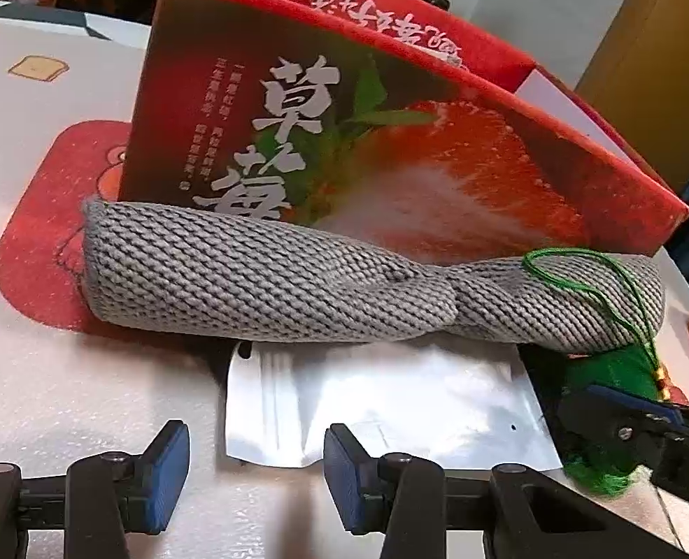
Q: Depth estimate for the surface at (671, 163), please. Answer in inches.
A: 33.4 inches
Q: Is the surface at (217, 529) at less than 10 inches from the camera?
A: Yes
Q: Give me the difference in range between the surface at (555, 381) and the surface at (233, 282), the first being farther. Answer in inches.
A: 3.4 inches
Q: Is the surface at (520, 90) more remote from the camera than the surface at (564, 226)?
A: Yes
Q: Tell me how far into the scene the surface at (622, 17) sits, measured from the camera. Answer in inches.
A: 27.7 inches
